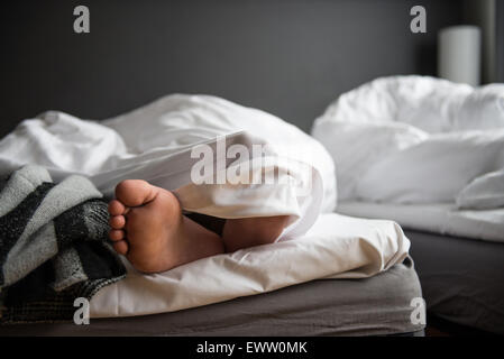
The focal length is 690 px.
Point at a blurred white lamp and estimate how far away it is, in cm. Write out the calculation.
Position in the image: (460, 54)
Opposite edges: (458, 26), (461, 82)
Size in pixels = √((461 - 458)² + (82 - 26)²) = 56 px
Actual size ≈ 18.0 cm
Distance from the camera = focal length × actual size / size in pixels = 690 × 18.0 / 56 = 221.8 cm
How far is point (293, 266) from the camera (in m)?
0.936
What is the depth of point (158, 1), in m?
1.901
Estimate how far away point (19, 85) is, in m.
1.780
